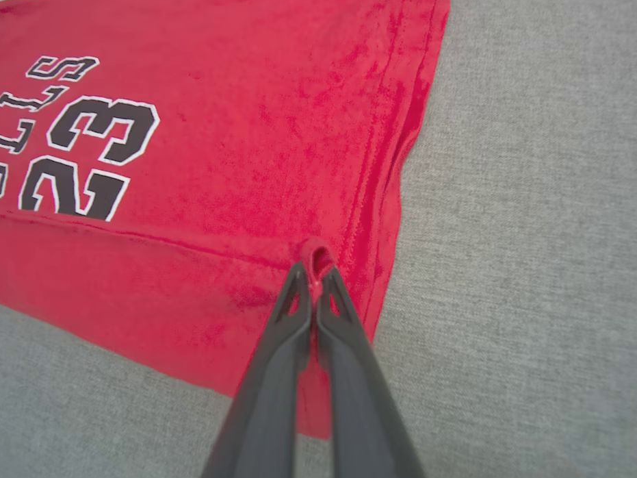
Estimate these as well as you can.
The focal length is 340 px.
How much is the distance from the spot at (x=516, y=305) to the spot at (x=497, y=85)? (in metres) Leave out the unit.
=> 0.110
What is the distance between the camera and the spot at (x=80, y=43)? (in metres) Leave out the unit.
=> 0.245
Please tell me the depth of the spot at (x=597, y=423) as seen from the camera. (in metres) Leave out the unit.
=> 0.120
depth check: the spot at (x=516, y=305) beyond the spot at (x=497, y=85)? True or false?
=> False
